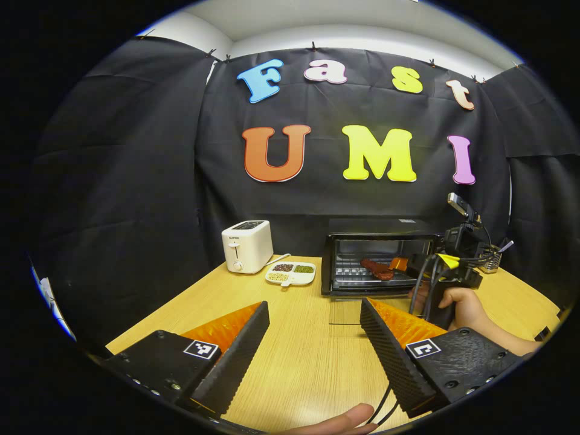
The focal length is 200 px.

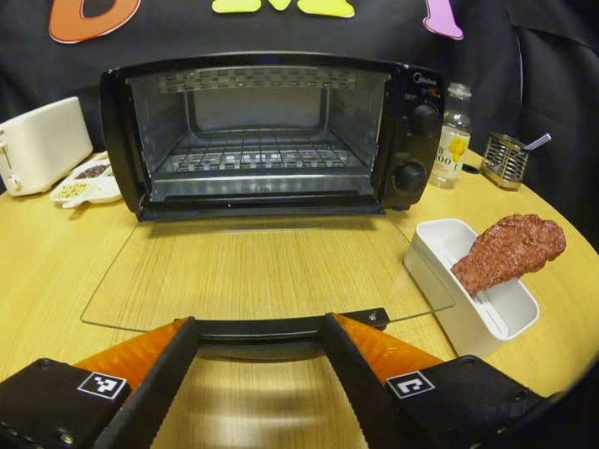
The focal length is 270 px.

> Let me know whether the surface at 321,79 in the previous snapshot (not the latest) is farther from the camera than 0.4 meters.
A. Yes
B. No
A
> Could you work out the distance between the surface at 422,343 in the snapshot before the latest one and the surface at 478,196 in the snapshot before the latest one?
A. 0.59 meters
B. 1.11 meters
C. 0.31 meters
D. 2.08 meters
B
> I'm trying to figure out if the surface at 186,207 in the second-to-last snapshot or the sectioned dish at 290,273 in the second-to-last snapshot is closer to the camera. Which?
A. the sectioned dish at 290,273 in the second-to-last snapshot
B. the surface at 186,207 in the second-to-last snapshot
A
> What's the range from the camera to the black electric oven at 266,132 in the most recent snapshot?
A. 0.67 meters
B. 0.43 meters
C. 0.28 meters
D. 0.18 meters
B
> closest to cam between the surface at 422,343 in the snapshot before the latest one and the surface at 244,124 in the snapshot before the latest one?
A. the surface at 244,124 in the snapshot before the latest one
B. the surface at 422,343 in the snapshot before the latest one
B
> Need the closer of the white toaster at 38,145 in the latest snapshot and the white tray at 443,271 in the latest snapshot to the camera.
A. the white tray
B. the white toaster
A
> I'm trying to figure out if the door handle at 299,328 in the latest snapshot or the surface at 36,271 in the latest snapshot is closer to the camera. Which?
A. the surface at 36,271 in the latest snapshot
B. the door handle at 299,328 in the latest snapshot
B
